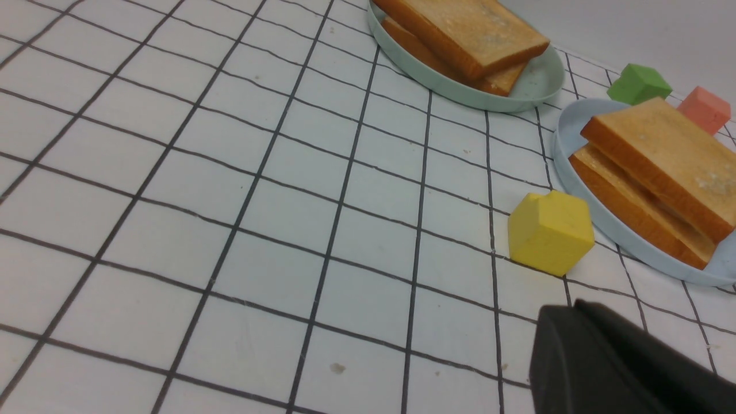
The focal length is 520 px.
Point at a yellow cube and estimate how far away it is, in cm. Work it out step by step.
Position in the image: (549, 233)
Edges: (509, 216), (592, 246)
Size in pixels = sqrt((592 - 509)^2 + (246 - 216)^2) = 88 px
Physical size ≈ 5.2 cm
Depth = focal length * physical size / size in pixels = 520 * 5.2 / 88 = 30.7 cm
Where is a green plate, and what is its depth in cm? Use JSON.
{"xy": [540, 80], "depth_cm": 47.2}
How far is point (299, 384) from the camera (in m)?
0.21
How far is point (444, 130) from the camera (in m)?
0.37
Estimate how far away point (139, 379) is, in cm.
19.3
